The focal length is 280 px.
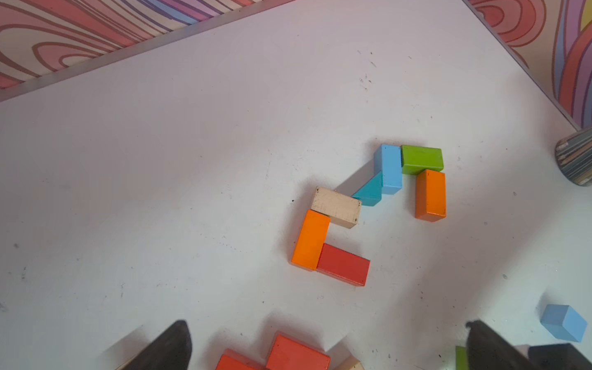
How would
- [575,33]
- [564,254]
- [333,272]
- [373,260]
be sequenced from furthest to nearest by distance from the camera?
[575,33], [564,254], [373,260], [333,272]

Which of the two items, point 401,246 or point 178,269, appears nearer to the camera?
point 178,269

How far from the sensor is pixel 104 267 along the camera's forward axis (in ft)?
1.026

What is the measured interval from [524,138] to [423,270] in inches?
11.69

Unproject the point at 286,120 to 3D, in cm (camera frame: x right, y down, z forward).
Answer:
(-1.1, -8.6, 39.2)

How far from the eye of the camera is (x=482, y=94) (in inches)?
17.60

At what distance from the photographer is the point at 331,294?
12.80 inches

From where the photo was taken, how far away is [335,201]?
0.332 m

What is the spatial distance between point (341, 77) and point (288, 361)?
362mm

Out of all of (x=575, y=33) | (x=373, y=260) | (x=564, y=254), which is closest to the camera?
(x=373, y=260)

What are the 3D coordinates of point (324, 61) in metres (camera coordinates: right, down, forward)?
(0.046, -0.184, 0.432)

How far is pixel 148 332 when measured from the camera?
0.976 ft

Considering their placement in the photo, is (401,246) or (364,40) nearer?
(401,246)

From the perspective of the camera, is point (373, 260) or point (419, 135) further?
point (419, 135)

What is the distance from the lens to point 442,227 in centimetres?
36.4

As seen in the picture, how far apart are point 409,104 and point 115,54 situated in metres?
0.430

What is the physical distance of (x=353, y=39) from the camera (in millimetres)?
453

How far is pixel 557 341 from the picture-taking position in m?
0.330

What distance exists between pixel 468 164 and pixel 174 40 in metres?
0.475

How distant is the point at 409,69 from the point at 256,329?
42.6 centimetres

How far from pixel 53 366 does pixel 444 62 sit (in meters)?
0.629

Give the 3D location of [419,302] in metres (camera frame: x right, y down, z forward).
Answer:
(0.154, 0.135, 0.330)

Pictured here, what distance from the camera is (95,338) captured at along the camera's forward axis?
0.293 m
